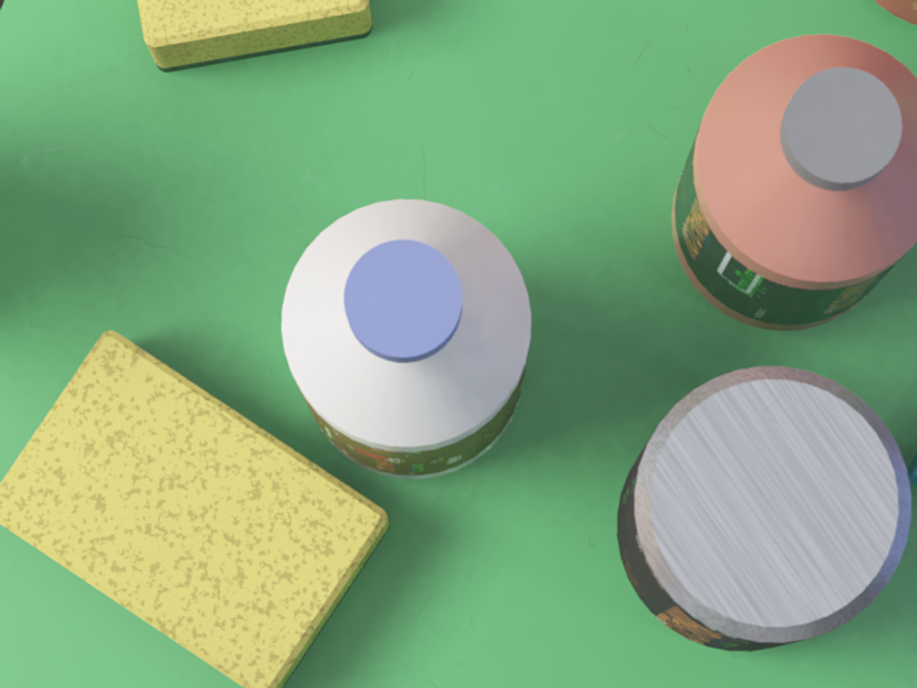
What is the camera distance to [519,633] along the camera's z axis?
0.955 metres

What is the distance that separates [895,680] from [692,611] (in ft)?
0.419

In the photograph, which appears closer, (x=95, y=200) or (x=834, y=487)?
(x=834, y=487)

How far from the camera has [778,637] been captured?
848 millimetres

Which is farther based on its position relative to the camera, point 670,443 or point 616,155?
point 616,155

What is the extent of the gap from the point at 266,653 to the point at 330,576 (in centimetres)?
2.9

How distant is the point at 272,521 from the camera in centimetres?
92.5

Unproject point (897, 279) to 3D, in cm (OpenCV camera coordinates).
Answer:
(13.3, -2.0, 96.7)

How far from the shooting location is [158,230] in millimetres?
970

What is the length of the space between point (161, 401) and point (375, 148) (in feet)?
0.350

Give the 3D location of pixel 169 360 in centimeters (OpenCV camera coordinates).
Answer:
(-8.7, 0.5, 96.5)

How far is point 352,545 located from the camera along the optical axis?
36.39 inches

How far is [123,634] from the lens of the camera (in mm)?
955

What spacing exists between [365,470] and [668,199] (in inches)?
4.86

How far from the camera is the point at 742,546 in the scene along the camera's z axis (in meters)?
0.848

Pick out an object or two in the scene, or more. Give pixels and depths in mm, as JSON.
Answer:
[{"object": "bottle", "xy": [800, 182], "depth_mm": 833}]

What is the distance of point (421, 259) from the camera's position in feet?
2.643
